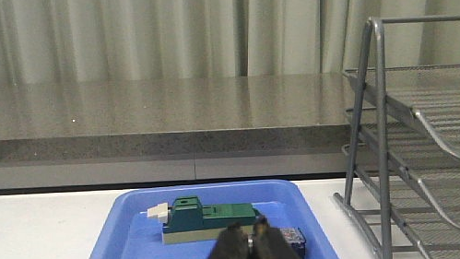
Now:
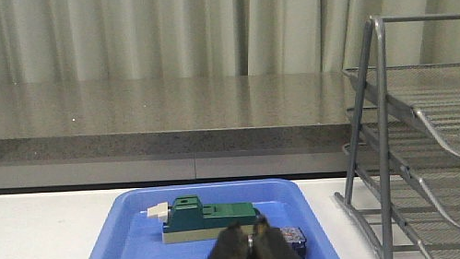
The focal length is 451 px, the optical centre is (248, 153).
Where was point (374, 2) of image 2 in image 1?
[374, 3]
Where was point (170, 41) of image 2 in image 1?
[169, 42]
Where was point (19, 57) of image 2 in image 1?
[19, 58]
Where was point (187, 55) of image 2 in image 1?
[187, 56]
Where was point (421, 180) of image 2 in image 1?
[420, 180]
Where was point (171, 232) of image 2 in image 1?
[171, 233]
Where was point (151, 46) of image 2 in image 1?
[151, 47]
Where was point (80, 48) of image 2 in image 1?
[80, 49]
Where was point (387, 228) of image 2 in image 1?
[386, 228]
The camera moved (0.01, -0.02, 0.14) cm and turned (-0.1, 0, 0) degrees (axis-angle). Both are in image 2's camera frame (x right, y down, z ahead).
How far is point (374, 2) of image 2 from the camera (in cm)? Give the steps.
In image 1: (374, 3)
Lens distortion: small
Corrected for the turn = (374, 3) rotated by (0.1, 0, 0) degrees = (374, 2)
Parallax in x = 374 - 374 = 0 px, too small to triangulate
Depth by eye: about 127.7 cm
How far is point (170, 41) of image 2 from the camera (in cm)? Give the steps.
In image 1: (169, 42)
Lens distortion: small
Corrected for the turn = (169, 42) rotated by (0.1, 0, 0) degrees = (169, 41)
Parallax in x = 169 - 170 = -1 px, too small to triangulate
Depth by eye: about 129.6 cm
